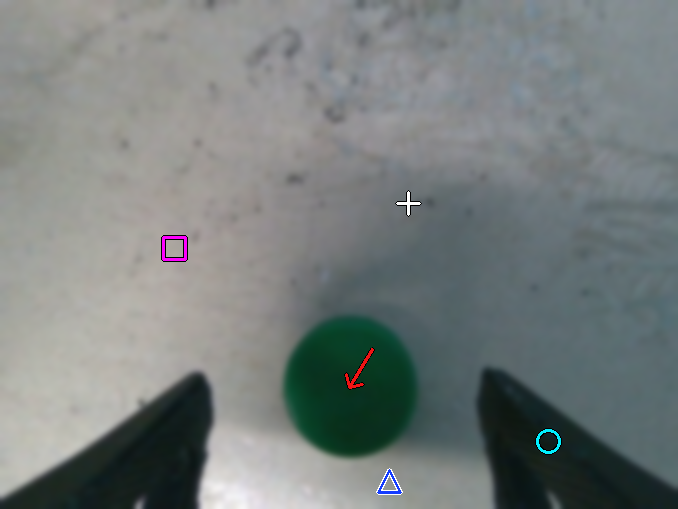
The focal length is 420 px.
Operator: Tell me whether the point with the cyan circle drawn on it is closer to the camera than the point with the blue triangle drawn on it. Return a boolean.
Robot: True
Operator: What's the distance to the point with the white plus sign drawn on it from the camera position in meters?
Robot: 0.136
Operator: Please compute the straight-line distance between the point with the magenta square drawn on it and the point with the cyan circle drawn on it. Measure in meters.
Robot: 0.119
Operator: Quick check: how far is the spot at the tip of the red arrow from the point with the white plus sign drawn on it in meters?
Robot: 0.060
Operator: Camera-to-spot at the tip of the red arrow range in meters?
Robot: 0.117
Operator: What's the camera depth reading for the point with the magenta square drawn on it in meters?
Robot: 0.139
